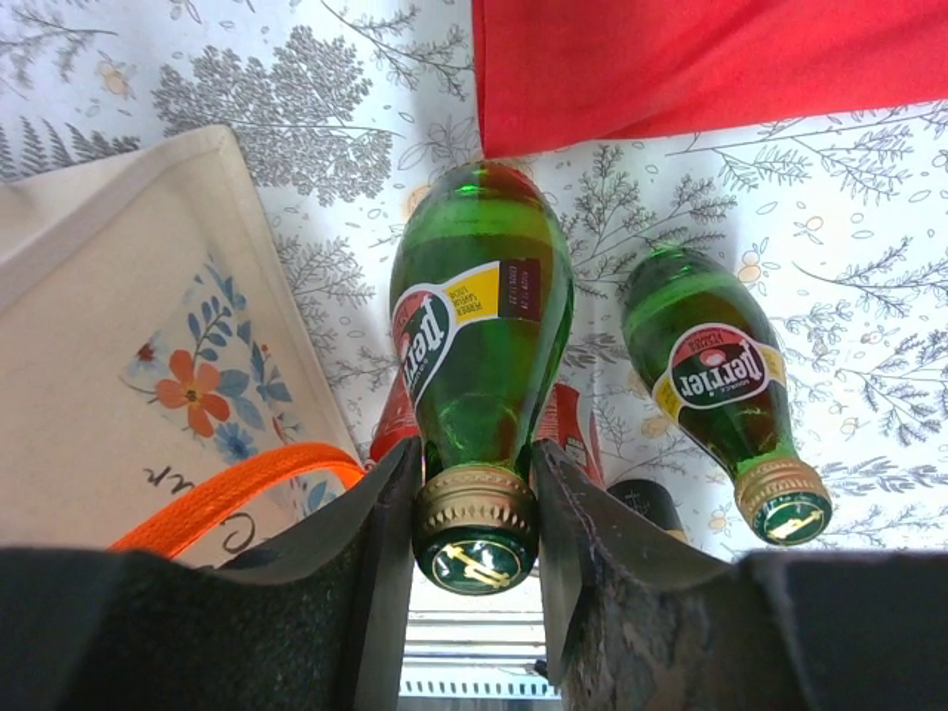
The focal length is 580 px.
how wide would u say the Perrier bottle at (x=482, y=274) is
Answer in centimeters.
4.1 cm

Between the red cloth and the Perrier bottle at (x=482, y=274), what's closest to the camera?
the Perrier bottle

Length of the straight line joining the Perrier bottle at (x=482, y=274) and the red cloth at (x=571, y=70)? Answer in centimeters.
17.3 cm

